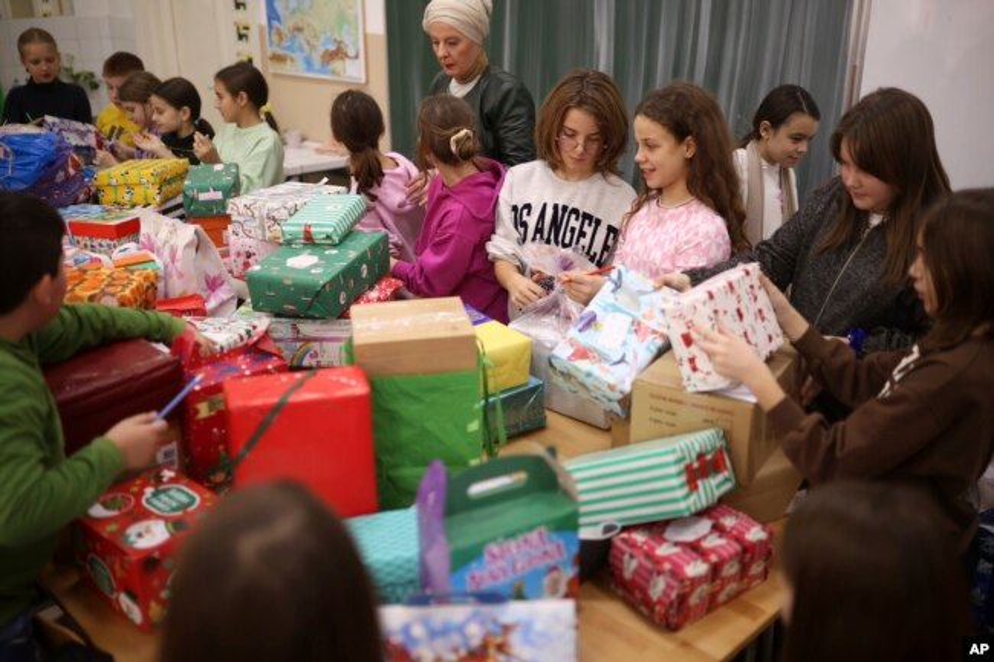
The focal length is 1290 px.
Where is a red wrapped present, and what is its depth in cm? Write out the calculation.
Pixel: (138, 540)
Edge pixels: (112, 604), (168, 471)
Apparent size = sqrt((168 - 112)^2 + (604 - 471)^2) = 144 px
Physical size ≈ 22.4 cm
Depth = focal length * physical size / apparent size = 1290 * 22.4 / 144 = 200.7 cm
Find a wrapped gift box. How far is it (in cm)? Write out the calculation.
Pixel: (652, 479)
Edge pixels: (578, 494), (730, 464)
Apparent size = sqrt((730 - 578)^2 + (494 - 464)^2) = 155 px
Physical size ≈ 24.8 cm
Depth = focal length * physical size / apparent size = 1290 * 24.8 / 155 = 206.4 cm
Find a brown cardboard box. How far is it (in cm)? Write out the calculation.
Pixel: (707, 412)
Edge pixels: (632, 399), (765, 421)
Apparent size = sqrt((765 - 632)^2 + (421 - 399)^2) = 135 px
Physical size ≈ 23.0 cm
Depth = focal length * physical size / apparent size = 1290 * 23.0 / 135 = 219.8 cm
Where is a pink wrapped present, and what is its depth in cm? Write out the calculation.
Pixel: (727, 314)
Edge pixels: (679, 366), (760, 283)
Apparent size = sqrt((760 - 679)^2 + (366 - 283)^2) = 116 px
Physical size ≈ 19.7 cm
Depth = focal length * physical size / apparent size = 1290 * 19.7 / 116 = 219.1 cm
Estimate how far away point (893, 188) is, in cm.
234.4
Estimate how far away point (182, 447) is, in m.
2.27
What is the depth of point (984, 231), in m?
1.95
